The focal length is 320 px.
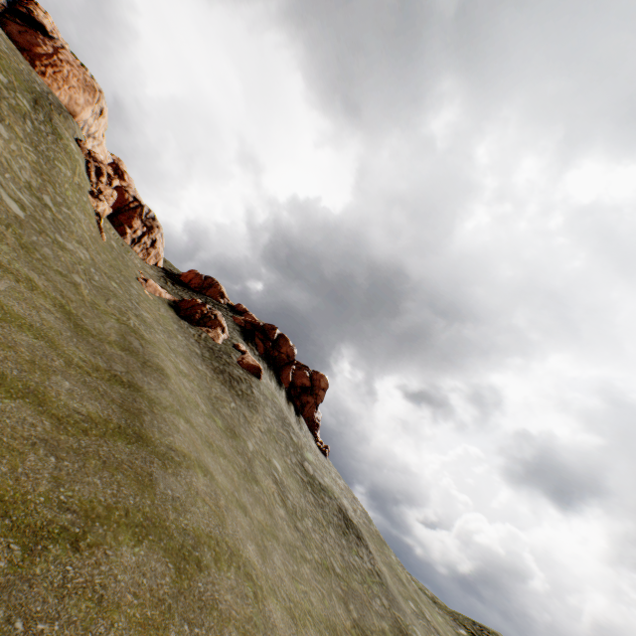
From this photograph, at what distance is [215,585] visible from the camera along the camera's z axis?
7.44 meters

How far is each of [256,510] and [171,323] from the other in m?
17.7

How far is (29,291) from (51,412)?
6070 millimetres

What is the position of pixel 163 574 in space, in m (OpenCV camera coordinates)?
(-3.17, 5.26, 6.52)

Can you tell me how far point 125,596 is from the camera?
5.53 meters

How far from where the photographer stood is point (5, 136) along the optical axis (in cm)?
1761

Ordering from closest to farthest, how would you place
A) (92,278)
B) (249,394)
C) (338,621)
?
1. (338,621)
2. (92,278)
3. (249,394)

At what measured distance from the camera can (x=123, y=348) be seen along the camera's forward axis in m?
14.2

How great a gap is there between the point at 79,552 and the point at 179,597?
228 cm

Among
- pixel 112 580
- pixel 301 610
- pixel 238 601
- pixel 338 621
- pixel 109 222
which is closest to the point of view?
pixel 112 580

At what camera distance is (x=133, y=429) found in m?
9.71

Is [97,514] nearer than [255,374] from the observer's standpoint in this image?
Yes

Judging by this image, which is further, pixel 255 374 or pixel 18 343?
pixel 255 374

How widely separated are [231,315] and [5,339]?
33.8 meters

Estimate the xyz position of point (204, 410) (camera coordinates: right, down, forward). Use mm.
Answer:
(-6306, 5150, 17625)

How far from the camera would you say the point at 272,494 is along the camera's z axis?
59.5 ft

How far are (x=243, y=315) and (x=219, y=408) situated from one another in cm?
2567

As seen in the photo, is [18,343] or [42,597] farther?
[18,343]

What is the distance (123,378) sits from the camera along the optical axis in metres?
12.0

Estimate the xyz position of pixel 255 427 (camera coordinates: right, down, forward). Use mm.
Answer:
(-4614, 8158, 23625)

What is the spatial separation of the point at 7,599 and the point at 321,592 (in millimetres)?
14867

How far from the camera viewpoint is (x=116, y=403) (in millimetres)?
10203

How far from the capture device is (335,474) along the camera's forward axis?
1667 inches
